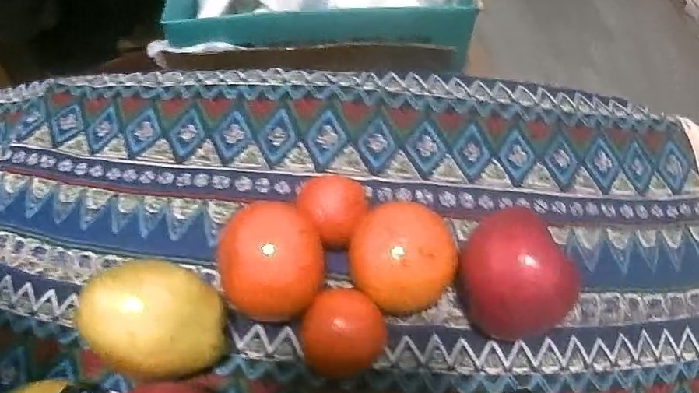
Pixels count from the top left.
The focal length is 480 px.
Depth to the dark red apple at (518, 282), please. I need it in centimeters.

The camera is 22.7 centimeters from the dark red apple at (518, 282).

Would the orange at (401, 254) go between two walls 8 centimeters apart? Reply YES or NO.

YES

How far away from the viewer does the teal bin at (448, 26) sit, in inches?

Looks like 18.2 inches.

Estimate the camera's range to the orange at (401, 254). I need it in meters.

It's about 0.251 meters away.

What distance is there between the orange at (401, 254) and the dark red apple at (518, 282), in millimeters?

Estimated: 64 millimeters.

